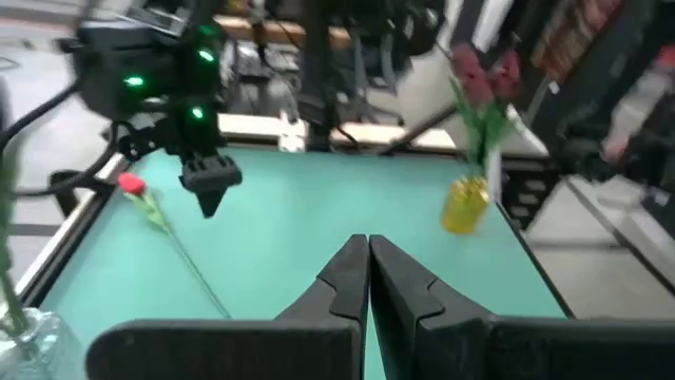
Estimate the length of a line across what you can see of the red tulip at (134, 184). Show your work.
True size ≈ 4.7 cm
Edges: (118, 180), (145, 187)
Size in the image = √((145 − 118)² + (187 − 180)²) = 28 px
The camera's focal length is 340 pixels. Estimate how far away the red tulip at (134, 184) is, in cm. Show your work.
Depth = focal length × true size ÷ size in the image = 340 × 4.7 ÷ 28 = 57.1 cm
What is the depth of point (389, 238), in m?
0.592
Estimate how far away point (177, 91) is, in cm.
32.2
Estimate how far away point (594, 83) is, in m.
2.299
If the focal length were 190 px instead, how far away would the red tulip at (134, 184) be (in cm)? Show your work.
Depth = focal length × true size ÷ size in the image = 190 × 4.7 ÷ 28 = 31.9 cm
